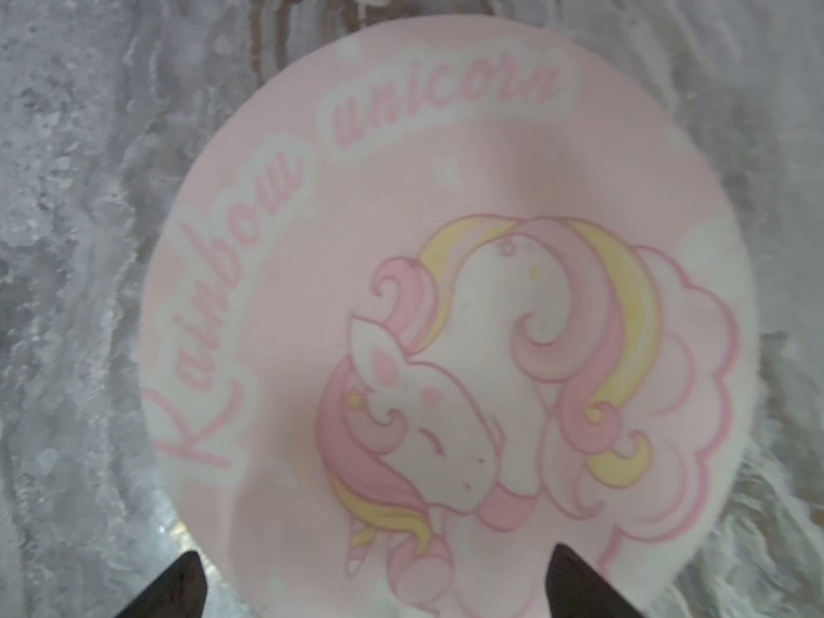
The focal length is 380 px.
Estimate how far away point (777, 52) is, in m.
0.115
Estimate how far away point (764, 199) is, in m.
0.113
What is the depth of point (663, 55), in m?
0.114
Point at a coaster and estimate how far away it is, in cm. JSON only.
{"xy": [448, 322], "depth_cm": 11.0}
